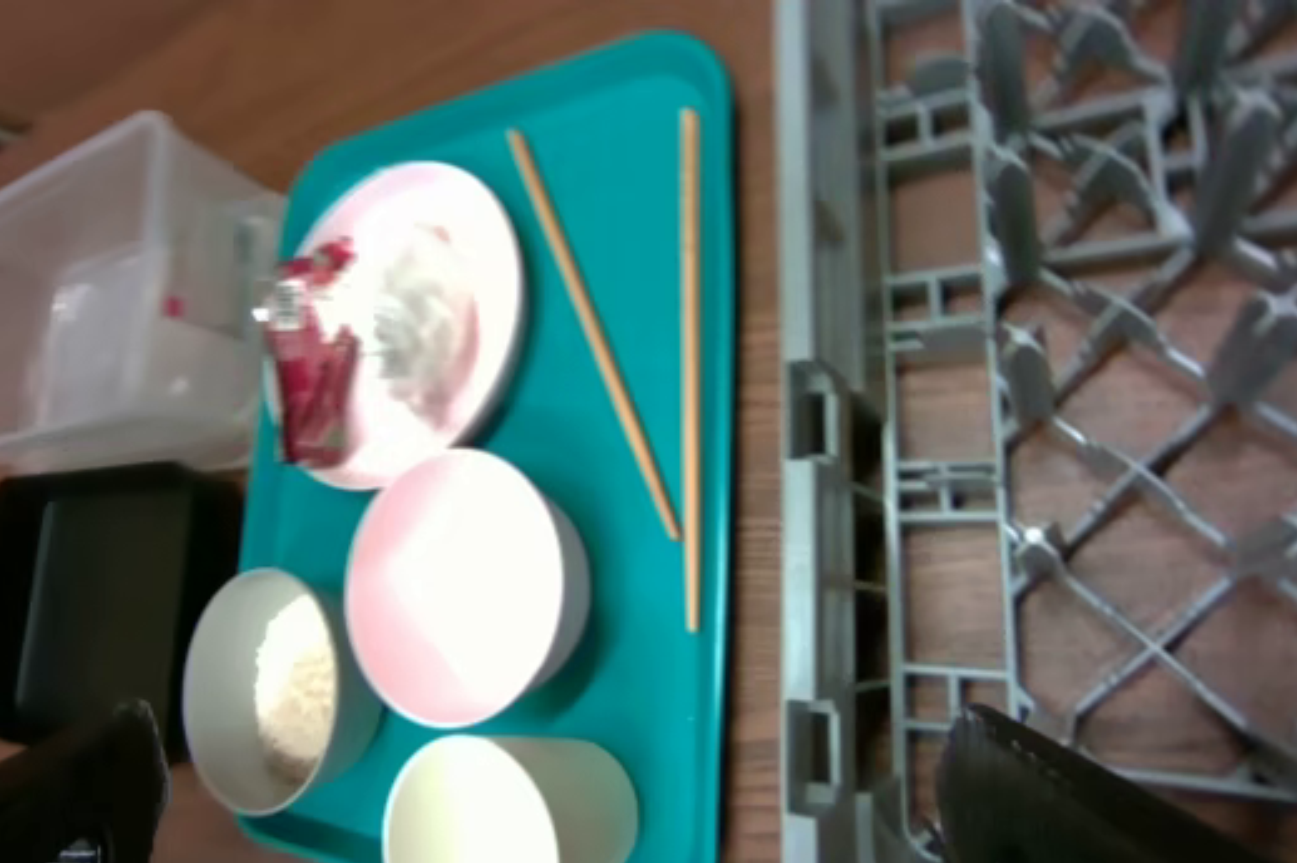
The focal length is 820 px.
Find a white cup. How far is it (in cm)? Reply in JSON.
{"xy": [513, 806], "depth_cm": 28.7}
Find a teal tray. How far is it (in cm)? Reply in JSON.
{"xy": [635, 693], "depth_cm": 34.9}
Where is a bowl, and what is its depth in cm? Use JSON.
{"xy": [467, 560], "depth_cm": 39.7}
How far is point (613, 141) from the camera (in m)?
0.409
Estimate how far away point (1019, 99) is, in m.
0.273
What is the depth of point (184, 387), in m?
0.465
